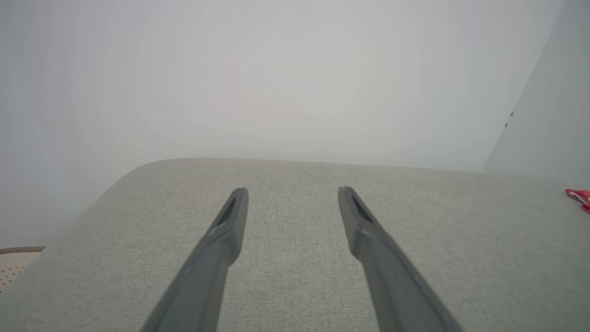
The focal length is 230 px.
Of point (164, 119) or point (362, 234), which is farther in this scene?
point (164, 119)

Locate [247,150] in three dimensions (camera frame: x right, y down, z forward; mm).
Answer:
(-136, -26, 668)

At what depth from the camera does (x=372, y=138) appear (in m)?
0.680

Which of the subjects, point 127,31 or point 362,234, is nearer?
point 362,234

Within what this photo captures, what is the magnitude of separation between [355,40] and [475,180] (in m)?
0.406

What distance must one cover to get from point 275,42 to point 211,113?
9.80 inches

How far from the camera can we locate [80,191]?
0.704 m

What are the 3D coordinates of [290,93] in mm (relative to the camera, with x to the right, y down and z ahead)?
(-7, -174, 600)

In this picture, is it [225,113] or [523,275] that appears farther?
[225,113]

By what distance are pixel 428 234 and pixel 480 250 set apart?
0.061m

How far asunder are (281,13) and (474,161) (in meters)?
0.773

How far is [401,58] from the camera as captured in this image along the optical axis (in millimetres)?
571

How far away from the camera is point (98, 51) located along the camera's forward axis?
1.713ft

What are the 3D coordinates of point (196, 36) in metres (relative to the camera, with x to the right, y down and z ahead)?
(-0.227, -0.289, 0.524)

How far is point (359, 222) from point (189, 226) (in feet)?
0.960

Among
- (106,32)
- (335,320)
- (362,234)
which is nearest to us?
(362,234)

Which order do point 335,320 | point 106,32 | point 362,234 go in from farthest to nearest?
point 106,32 → point 335,320 → point 362,234

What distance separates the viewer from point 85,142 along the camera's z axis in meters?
0.626

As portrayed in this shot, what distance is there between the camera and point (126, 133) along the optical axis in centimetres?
62.3

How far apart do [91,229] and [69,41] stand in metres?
0.499

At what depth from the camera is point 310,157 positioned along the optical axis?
692mm

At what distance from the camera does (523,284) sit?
9.21 inches

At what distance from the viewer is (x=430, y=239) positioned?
29.9 centimetres
